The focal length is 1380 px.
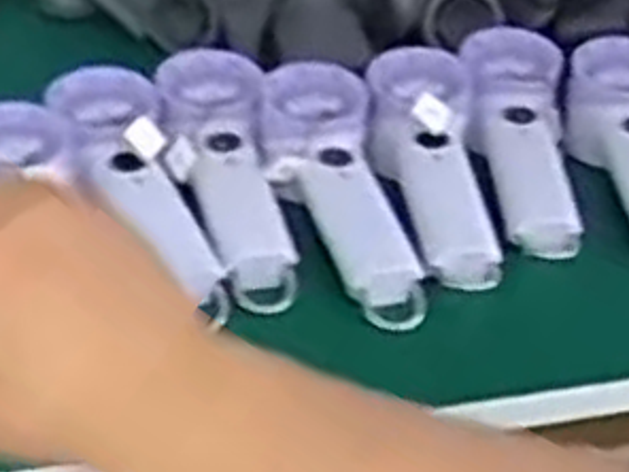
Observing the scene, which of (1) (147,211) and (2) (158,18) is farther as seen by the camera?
(2) (158,18)

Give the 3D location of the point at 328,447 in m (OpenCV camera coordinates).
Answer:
(0.005, 0.070, 0.453)

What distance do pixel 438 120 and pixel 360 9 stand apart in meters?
0.215

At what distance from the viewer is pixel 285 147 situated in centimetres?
81.1

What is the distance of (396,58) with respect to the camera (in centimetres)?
85.6

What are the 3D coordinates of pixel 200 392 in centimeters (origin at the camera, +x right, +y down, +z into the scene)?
(-3.7, 5.1, 45.5)

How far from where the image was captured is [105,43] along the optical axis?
1042 mm

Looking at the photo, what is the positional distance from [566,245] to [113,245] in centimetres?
35.8

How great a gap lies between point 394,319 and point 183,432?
29.5cm

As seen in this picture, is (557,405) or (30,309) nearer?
(30,309)

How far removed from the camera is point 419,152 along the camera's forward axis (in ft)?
2.689

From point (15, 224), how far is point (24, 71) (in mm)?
603

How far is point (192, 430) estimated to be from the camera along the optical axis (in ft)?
1.495

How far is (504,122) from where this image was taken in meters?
0.839

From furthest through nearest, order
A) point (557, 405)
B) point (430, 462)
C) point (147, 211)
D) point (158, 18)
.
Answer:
1. point (158, 18)
2. point (147, 211)
3. point (557, 405)
4. point (430, 462)

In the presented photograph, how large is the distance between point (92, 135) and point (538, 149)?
10.38 inches

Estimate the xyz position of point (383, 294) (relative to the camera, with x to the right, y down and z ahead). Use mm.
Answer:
(37, 31, 738)

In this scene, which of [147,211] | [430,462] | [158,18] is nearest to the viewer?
[430,462]

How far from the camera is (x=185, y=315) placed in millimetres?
482

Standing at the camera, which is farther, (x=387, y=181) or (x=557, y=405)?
(x=387, y=181)

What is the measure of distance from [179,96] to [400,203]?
146 millimetres

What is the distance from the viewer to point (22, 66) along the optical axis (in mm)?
1054

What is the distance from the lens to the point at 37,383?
1.505 ft
